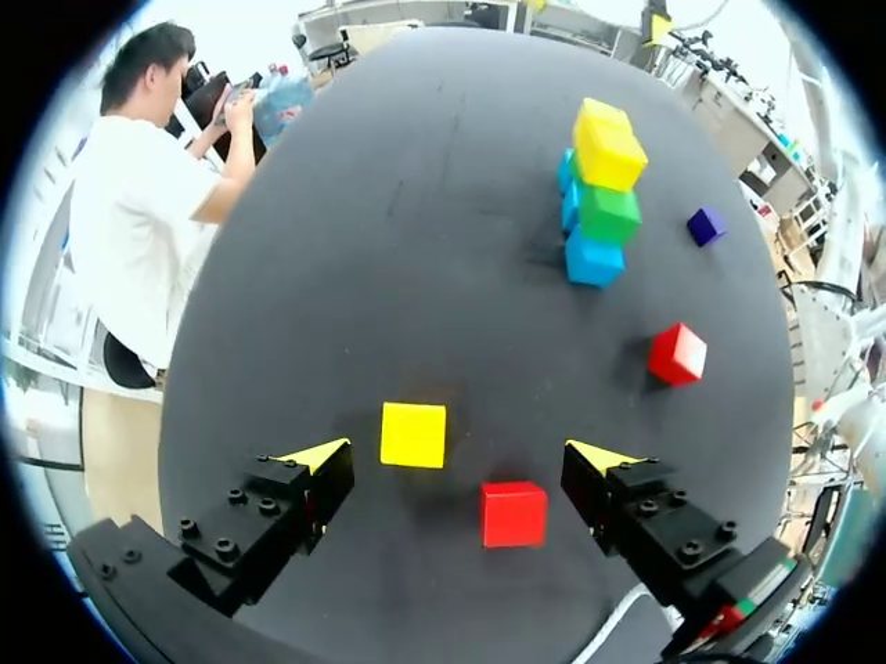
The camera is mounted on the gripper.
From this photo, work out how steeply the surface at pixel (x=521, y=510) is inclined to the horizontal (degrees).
Roughly 2°
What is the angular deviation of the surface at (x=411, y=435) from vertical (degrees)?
Roughly 89°
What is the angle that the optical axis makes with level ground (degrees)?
Roughly 73°
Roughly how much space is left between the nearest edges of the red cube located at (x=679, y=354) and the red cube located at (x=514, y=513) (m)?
Roughly 0.112 metres
